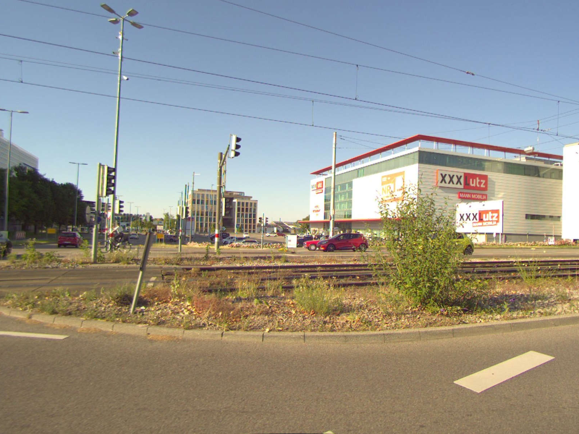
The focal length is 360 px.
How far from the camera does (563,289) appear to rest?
315 inches

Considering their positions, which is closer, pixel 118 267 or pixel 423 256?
pixel 423 256

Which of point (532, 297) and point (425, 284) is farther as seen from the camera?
point (532, 297)

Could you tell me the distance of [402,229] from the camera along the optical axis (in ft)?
18.7

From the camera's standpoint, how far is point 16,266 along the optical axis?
37.3 ft

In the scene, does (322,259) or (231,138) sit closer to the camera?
(322,259)

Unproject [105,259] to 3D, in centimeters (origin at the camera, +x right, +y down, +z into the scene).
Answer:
(-689, 154, 1348)

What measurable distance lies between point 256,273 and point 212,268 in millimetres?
2794

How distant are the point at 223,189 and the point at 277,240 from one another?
18.7 metres

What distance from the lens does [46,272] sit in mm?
10279

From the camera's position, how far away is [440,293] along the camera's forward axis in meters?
5.66

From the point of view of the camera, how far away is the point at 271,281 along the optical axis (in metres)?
8.47

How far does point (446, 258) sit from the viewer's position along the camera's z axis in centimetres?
537

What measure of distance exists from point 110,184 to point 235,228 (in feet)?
99.2

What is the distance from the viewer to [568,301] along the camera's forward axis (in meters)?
6.19

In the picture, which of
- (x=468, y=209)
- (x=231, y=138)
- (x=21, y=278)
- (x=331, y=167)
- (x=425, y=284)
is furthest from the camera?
(x=468, y=209)

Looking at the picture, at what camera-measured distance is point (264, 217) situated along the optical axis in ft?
121

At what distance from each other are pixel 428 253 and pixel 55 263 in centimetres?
1223

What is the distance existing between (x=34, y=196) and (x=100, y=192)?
8007cm

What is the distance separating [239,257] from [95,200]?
228 inches

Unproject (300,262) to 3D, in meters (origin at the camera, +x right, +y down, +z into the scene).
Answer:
(0.49, 1.87, 15.10)

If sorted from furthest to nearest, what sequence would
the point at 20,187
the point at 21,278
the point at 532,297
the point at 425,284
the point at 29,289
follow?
the point at 20,187 → the point at 21,278 → the point at 29,289 → the point at 532,297 → the point at 425,284

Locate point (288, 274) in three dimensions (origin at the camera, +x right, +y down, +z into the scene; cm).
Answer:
(-2, 165, 1058)
